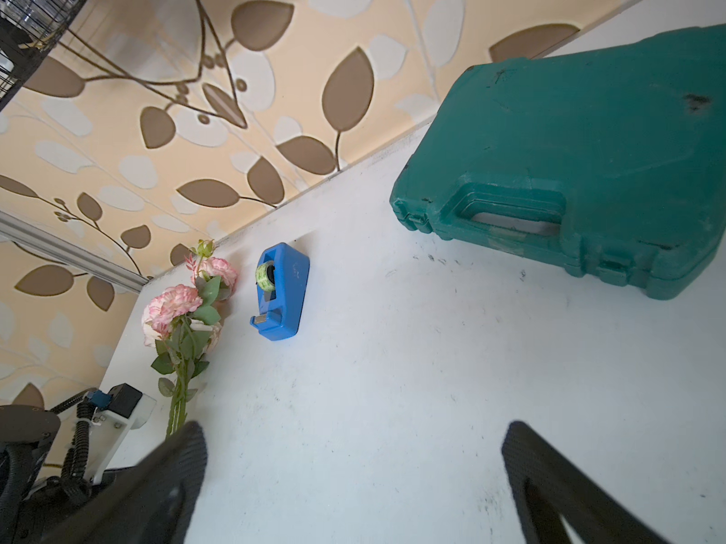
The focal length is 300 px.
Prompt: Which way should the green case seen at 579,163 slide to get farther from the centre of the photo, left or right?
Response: Right.

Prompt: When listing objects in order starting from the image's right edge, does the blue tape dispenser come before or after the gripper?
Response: After.

